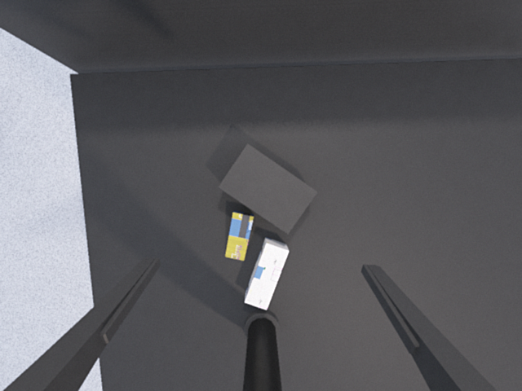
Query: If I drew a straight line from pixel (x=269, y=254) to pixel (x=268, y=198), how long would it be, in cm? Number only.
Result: 13.3
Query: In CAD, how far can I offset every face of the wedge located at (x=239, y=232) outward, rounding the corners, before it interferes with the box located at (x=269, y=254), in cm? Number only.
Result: 3.2
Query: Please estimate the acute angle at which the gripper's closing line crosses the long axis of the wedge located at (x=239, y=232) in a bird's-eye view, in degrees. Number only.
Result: 79
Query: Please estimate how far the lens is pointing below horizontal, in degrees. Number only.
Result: 86
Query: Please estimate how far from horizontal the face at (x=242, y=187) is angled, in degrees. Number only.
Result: 0
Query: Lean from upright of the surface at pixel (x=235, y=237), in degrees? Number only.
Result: 73
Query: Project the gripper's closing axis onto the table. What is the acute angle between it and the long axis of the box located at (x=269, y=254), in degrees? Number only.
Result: 72
